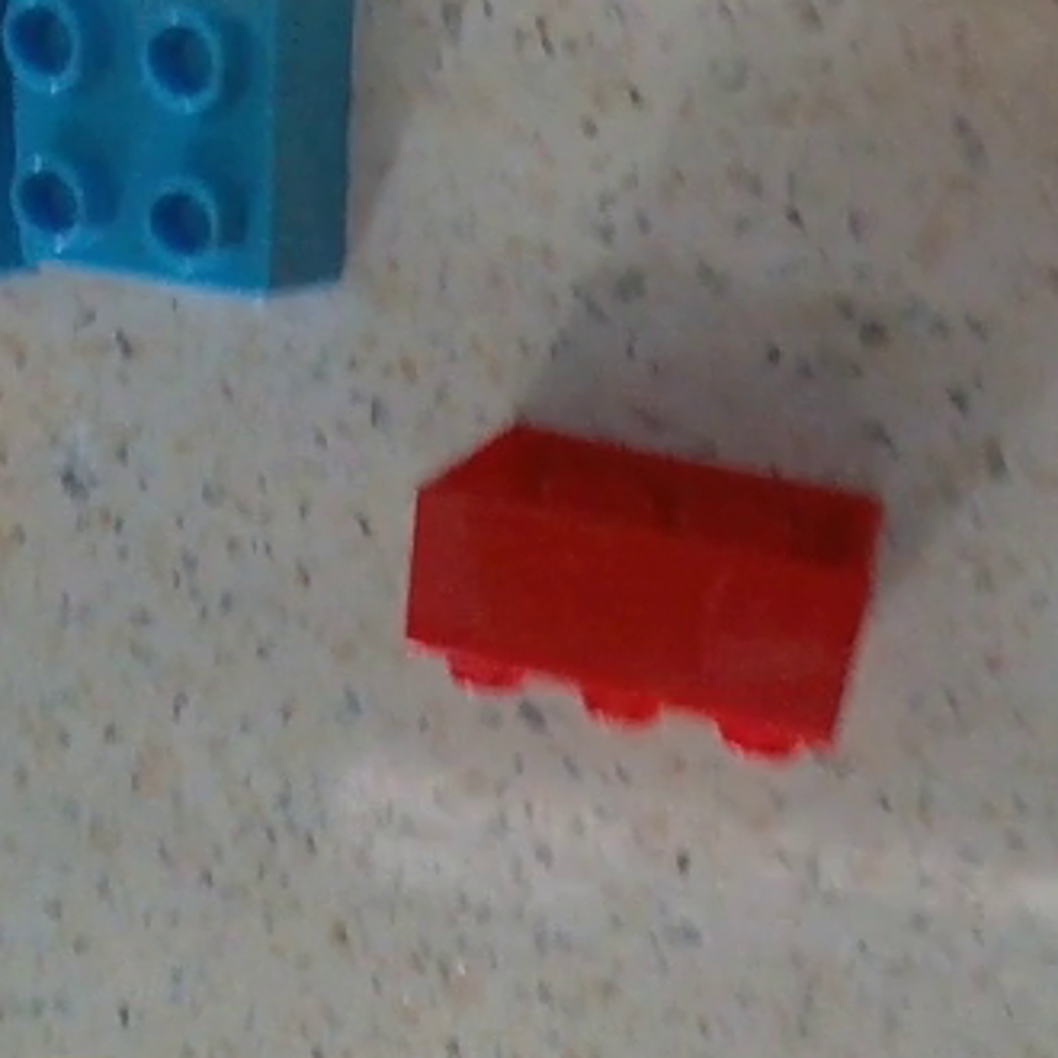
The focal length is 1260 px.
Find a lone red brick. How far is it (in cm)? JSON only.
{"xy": [642, 588], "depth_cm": 12.8}
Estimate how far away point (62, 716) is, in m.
0.191
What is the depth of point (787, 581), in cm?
12.5
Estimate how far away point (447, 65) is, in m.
0.144
